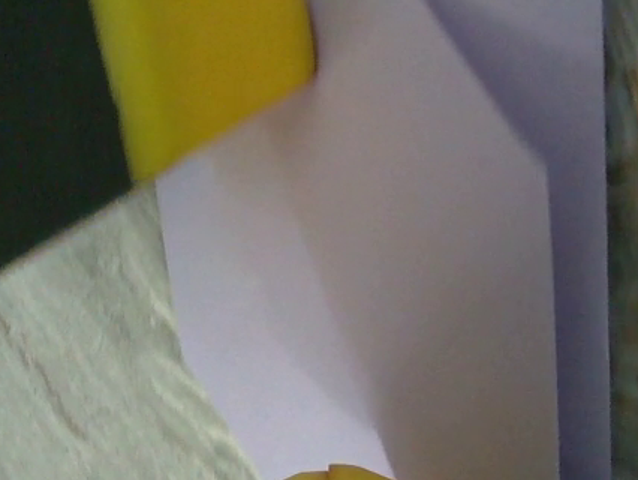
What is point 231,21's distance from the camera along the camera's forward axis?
0.073 metres

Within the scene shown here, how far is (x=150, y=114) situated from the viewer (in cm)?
6.4

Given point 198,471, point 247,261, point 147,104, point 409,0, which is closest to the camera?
point 147,104

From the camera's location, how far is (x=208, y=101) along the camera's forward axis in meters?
0.070

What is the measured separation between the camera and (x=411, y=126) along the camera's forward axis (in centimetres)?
8.7

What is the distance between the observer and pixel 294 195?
0.347ft

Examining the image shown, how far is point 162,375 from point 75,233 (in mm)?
48

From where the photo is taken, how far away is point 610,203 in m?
0.072

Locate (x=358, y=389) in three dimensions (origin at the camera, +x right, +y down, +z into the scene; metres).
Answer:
(0.007, 0.027, 0.106)

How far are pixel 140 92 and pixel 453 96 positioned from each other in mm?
42

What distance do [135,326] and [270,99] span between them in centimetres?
9.4

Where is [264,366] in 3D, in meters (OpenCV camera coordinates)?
(-0.011, 0.027, 0.122)

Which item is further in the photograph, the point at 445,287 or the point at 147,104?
the point at 445,287

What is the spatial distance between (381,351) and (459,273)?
22mm

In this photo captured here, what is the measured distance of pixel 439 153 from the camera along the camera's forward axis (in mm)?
85

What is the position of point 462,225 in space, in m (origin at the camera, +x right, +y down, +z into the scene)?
(0.021, -0.002, 0.085)

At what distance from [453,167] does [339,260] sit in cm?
2.7

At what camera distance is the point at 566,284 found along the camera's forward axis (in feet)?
0.253

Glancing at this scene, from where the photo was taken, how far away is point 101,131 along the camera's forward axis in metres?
0.063

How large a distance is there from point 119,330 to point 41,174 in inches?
4.14

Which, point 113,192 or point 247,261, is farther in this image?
point 247,261

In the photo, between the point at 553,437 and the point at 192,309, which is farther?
the point at 192,309

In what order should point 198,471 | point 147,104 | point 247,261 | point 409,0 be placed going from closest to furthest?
point 147,104 → point 409,0 → point 247,261 → point 198,471
